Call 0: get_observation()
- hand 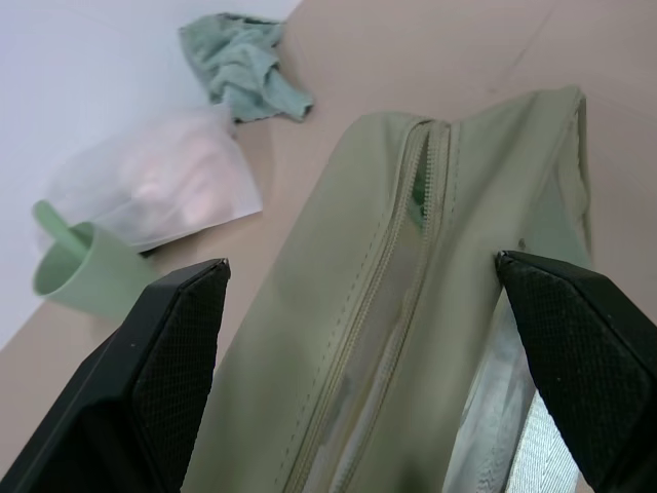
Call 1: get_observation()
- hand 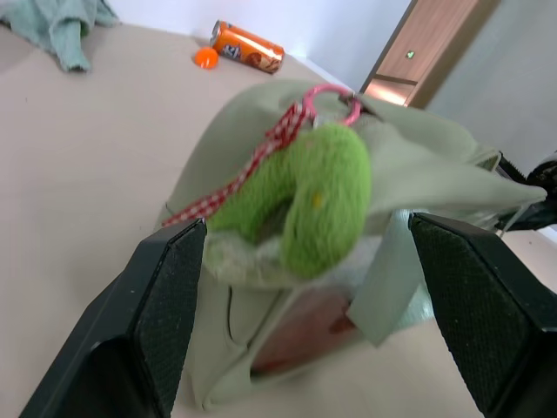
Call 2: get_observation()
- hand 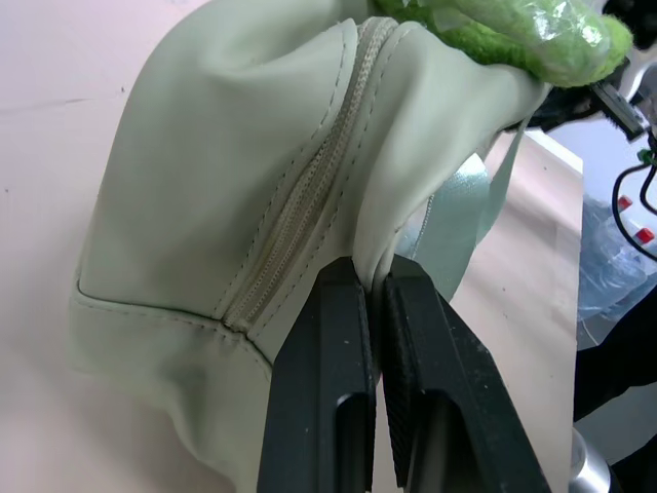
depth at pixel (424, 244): 12 cm
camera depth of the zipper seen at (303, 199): 10 cm
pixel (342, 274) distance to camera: 8 cm
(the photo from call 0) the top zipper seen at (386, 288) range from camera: 10 cm
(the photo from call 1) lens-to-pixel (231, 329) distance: 13 cm
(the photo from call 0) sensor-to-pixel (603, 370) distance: 7 cm
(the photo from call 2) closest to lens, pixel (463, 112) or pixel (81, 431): pixel (463, 112)
